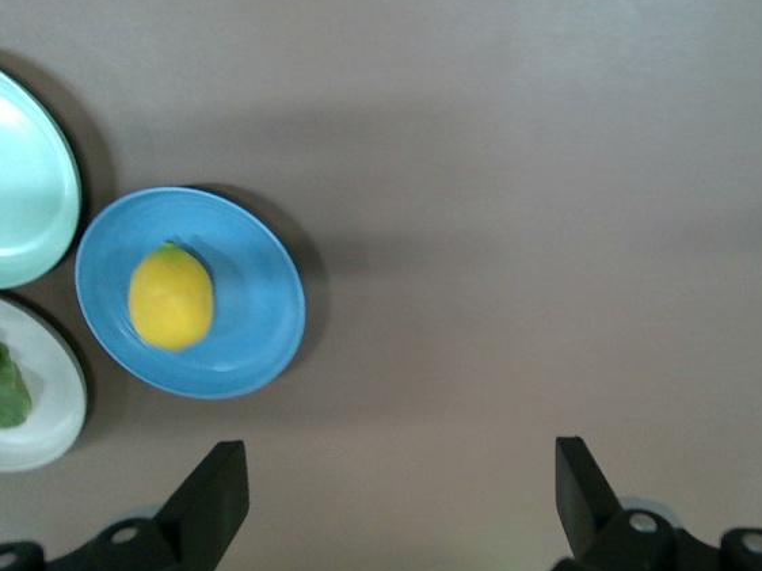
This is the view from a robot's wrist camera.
The overall length of the lemon @ (170, 297) works out to 3.5 in.
The real-world distance between the lemon @ (170, 297) and the blue plate @ (259, 313) is approximately 3.2 in.
The blue plate @ (259, 313) sits 18.5 in from the camera.
In this image, the depth of the lemon @ (170, 297) is roughly 16.2 in.
